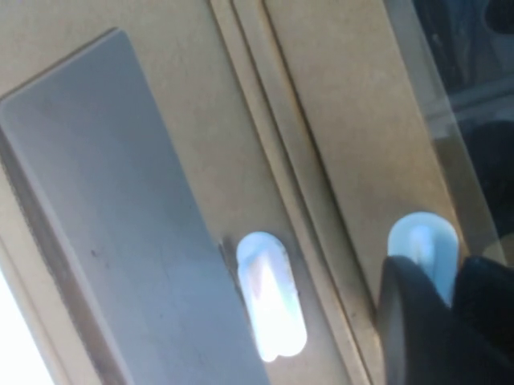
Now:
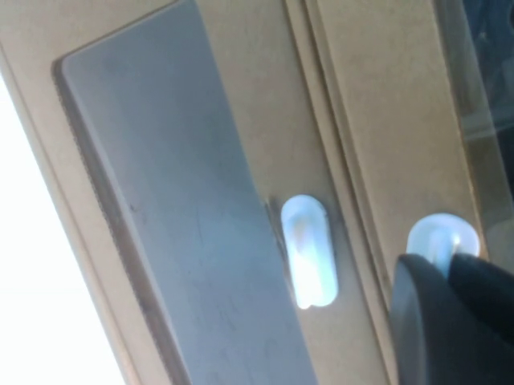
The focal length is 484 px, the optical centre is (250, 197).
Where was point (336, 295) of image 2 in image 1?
[306, 340]
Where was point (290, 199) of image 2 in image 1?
[245, 237]
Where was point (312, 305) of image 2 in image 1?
[279, 356]
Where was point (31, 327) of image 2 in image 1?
out of view
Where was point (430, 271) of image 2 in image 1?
on the gripper
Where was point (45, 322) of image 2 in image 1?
out of view
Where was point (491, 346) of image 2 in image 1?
on the gripper
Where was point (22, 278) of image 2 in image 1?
out of view
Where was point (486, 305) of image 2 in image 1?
on the gripper
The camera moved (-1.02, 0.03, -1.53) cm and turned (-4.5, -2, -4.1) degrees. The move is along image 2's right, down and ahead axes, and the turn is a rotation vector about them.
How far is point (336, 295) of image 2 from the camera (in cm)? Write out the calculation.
Match in image 1: (306, 340)
Lens distortion: small
Corrected for the turn = (306, 340) rotated by (4.5, 2, 4.1) degrees = (313, 304)
Parallax in x = 313 − 336 = -23 px
Pixels from centre = 313 − 250 = 63 px
Depth = (focal length × move right − pixels from centre × move ahead) / parallax = (484 × (-1.02) − 63 × (-1.53)) / (-23) = (-493.68 − (-96.39)) / (-23) = -397.29 / (-23) = 17.3 cm
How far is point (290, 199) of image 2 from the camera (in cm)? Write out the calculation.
Match in image 1: (245, 237)
Lens distortion: small
Corrected for the turn = (245, 237) rotated by (4.5, 2, 4.1) degrees = (260, 199)
Parallax in x = 260 − 290 = -30 px
Pixels from centre = 260 − 250 = 10 px
Depth = (focal length × move right − pixels from centre × move ahead) / parallax = (484 × (-1.02) − 10 × (-1.53)) / (-30) = (-493.68 − (-15.3)) / (-30) = -478.38 / (-30) = 15.9 cm
